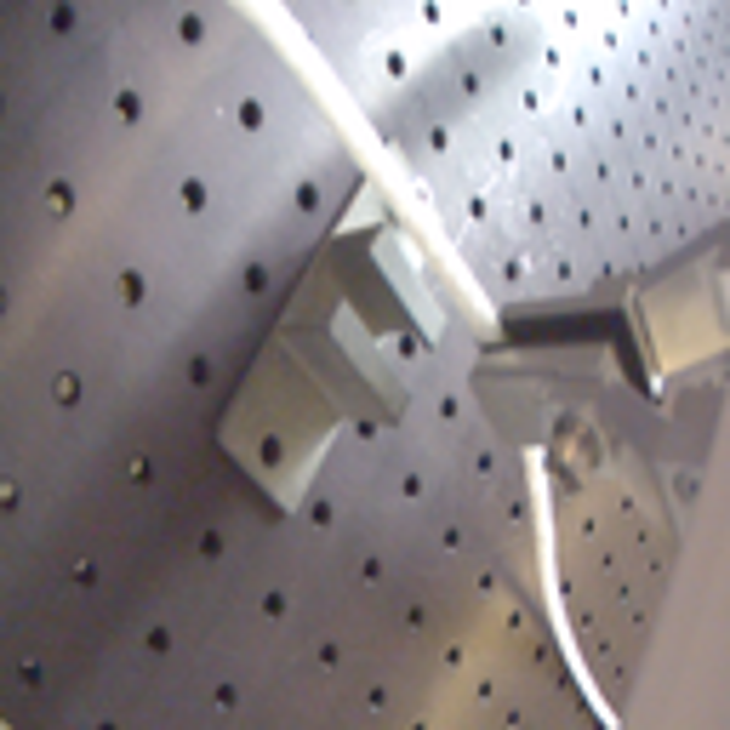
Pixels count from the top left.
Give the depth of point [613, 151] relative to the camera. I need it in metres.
0.264
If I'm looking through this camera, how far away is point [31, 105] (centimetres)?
12.3
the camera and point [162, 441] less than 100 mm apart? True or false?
False.
